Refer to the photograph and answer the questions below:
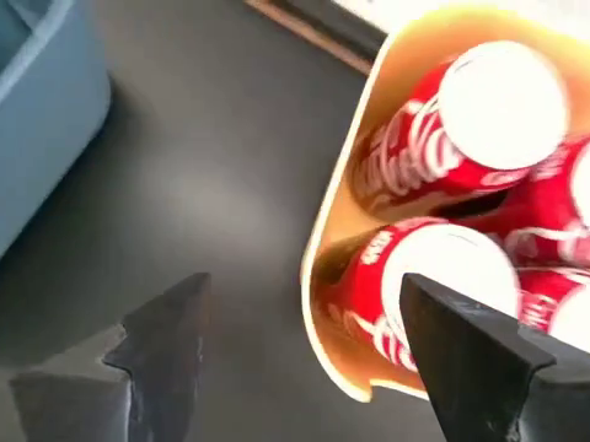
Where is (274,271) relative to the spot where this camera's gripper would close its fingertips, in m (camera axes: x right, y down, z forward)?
(-0.017, 0.015, 0.161)

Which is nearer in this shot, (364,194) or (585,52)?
(585,52)

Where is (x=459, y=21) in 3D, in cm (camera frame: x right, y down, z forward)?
(7.2, -8.8, 18.2)

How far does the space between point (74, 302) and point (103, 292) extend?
20mm

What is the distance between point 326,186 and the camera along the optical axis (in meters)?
0.283

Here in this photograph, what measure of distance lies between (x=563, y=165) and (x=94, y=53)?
0.708 feet

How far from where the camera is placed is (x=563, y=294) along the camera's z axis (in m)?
0.162

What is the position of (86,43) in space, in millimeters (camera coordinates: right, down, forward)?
(-95, -81, 174)

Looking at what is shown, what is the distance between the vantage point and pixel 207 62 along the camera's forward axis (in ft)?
0.936

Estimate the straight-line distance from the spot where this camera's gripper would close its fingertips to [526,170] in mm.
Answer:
114

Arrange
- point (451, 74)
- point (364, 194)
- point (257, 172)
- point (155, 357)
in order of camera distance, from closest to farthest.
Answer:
point (155, 357) < point (451, 74) < point (364, 194) < point (257, 172)

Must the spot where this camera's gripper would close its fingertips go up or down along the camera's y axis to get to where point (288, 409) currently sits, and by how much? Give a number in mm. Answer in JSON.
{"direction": "down", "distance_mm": 103}

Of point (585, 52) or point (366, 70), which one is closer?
point (585, 52)

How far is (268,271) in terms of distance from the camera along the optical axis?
27.0cm

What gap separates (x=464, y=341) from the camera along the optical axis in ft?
0.259

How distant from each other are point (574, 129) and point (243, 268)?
0.196 metres

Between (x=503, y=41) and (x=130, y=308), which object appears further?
(x=130, y=308)

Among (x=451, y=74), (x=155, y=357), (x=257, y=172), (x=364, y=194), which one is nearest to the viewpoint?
(x=155, y=357)

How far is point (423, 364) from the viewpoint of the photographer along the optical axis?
0.312 ft

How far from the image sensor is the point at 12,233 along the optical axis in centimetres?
21.3

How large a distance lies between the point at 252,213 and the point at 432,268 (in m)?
0.147

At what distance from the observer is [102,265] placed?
0.842ft

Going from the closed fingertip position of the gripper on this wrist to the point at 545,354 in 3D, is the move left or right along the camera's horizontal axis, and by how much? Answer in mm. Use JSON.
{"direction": "right", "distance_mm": 37}

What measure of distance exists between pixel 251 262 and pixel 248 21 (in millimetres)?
177

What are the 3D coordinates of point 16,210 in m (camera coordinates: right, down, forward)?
(-0.149, -0.006, 0.202)

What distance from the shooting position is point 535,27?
176mm

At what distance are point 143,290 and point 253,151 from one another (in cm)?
12.1
